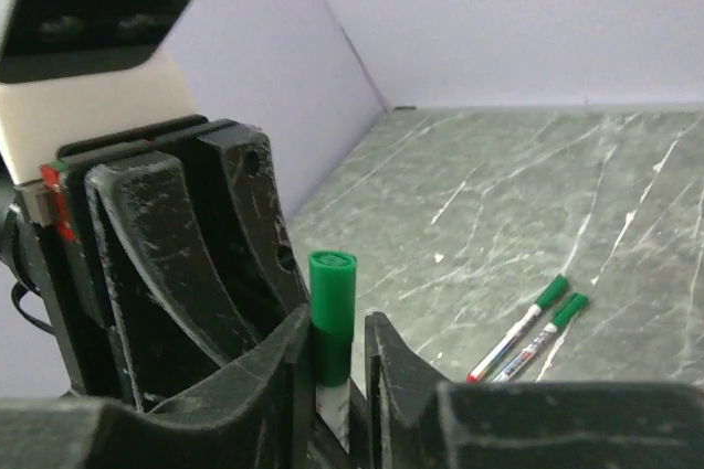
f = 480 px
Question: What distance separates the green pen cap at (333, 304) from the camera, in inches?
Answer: 4.9 in

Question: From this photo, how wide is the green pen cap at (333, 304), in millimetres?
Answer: 12 mm

